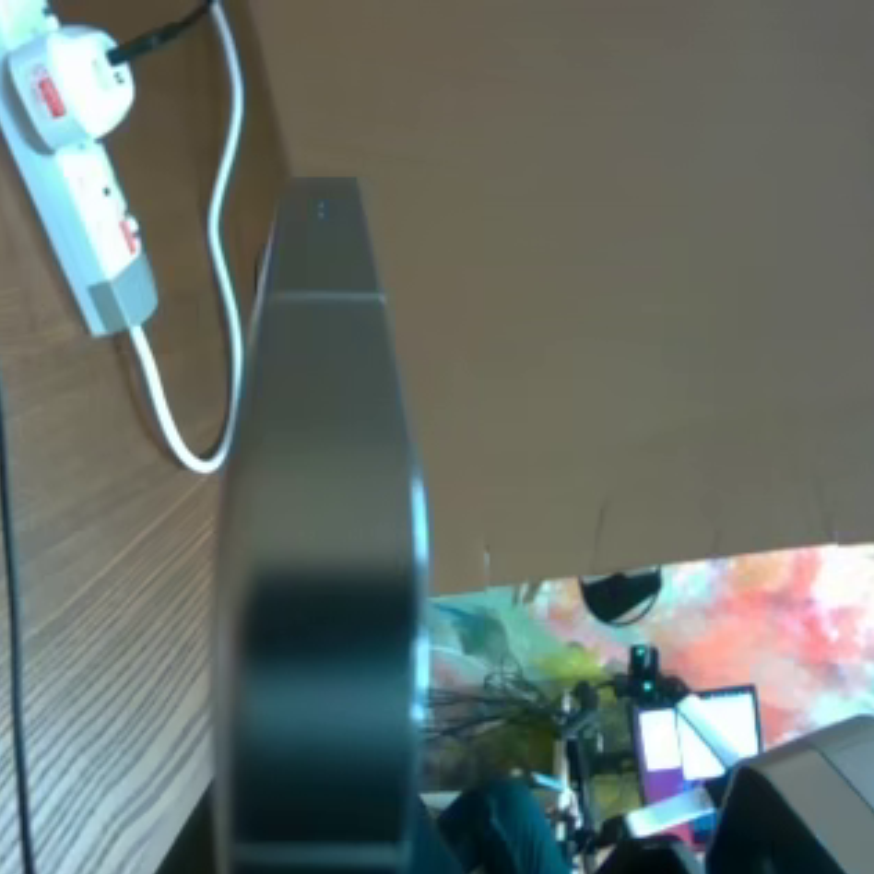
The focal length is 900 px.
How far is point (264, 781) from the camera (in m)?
0.05
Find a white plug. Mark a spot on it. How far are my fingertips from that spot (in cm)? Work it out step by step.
Where the fingertips would meet: at (299, 817), depth: about 9.5 cm
White plug: at (76, 92), depth: about 41.7 cm
Forward = object depth - fingertip depth = 41.7 - 9.5 = 32.2 cm
Right of the fingertips: about -10.8 cm
Down from the fingertips: about -22.4 cm
Straight-line distance = sqrt(forward^2 + right^2 + down^2) = sqrt(32.2^2 + (-10.8)^2 + (-22.4)^2) = 40.7 cm
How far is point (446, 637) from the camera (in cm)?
275.6
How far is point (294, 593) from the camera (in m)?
0.05
